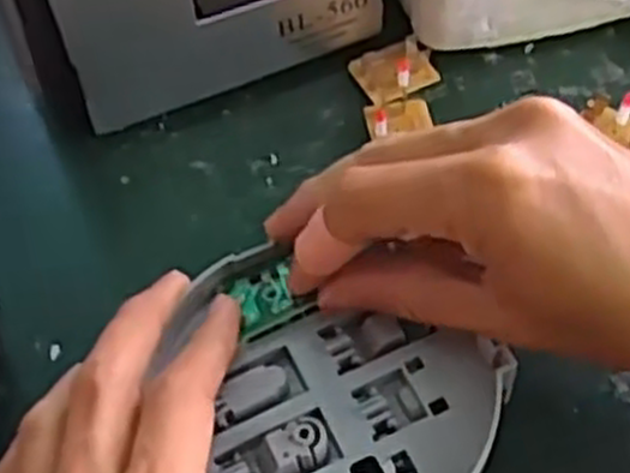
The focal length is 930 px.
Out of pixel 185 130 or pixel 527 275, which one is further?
pixel 185 130

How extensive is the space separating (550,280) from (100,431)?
0.405 ft

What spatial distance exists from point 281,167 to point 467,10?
0.092m

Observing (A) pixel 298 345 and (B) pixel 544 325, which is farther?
(A) pixel 298 345

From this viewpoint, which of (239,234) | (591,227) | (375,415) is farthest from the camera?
(239,234)

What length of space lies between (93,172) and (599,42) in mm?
210

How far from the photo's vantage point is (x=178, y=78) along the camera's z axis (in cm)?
35.3

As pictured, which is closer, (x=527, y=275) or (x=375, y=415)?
(x=527, y=275)

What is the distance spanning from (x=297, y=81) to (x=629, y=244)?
17.9 centimetres

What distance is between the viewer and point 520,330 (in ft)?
0.837

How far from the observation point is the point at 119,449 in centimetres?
24.8

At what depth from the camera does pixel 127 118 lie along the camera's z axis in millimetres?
353

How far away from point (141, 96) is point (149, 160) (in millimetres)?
23

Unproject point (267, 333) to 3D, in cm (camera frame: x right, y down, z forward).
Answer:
(-1.5, 3.1, 29.9)

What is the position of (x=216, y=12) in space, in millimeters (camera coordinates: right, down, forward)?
(-34, -78, 336)

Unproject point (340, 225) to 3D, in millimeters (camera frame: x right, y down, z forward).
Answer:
(7, -3, 259)

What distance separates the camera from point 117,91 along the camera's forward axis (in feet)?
1.136

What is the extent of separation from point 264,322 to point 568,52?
18.0cm

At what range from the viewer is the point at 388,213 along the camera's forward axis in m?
0.250

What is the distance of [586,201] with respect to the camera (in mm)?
234

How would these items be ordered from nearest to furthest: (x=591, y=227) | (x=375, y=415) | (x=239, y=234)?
1. (x=591, y=227)
2. (x=375, y=415)
3. (x=239, y=234)

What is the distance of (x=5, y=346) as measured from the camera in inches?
12.56

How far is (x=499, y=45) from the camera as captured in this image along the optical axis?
37.5cm
